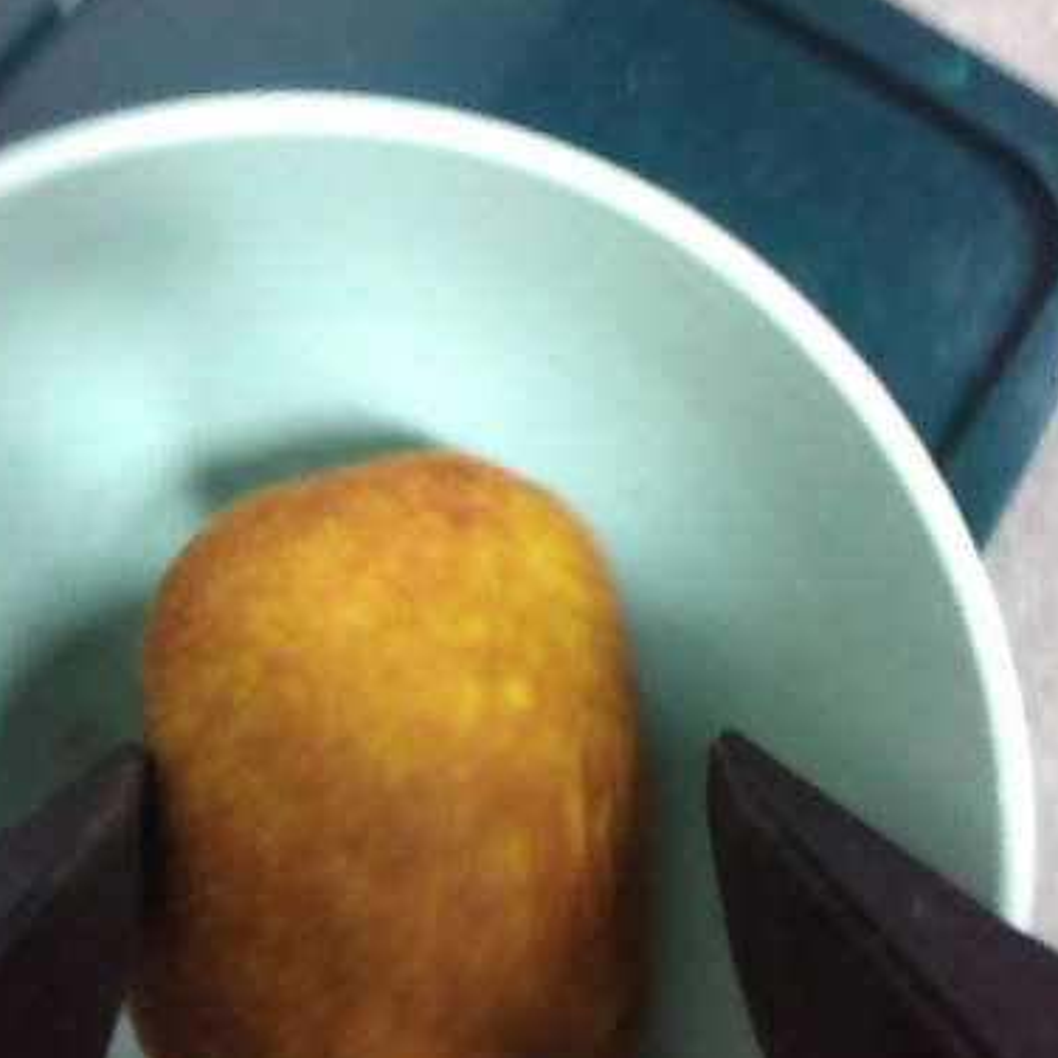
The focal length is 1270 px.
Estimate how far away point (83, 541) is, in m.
0.163
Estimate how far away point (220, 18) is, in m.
0.194
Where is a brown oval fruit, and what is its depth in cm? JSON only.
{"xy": [398, 932], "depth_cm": 10.7}
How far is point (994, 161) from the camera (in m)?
0.196
